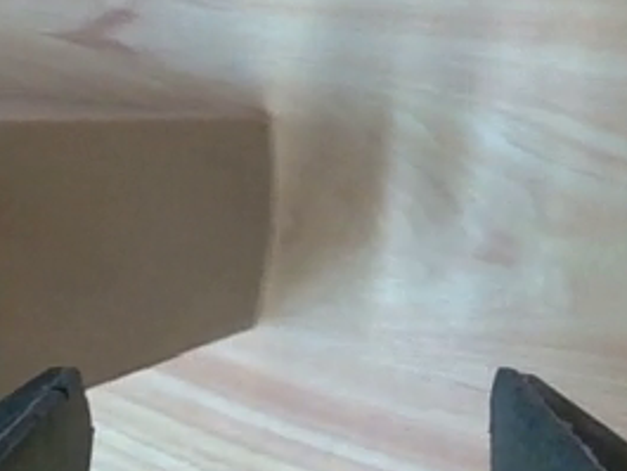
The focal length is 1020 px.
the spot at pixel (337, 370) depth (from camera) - 9.1 inches
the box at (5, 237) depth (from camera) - 6.4 inches
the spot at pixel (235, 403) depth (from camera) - 9.7 inches
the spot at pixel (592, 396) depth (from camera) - 8.1 inches
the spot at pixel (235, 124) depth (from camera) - 8.6 inches
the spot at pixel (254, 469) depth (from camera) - 9.7 inches
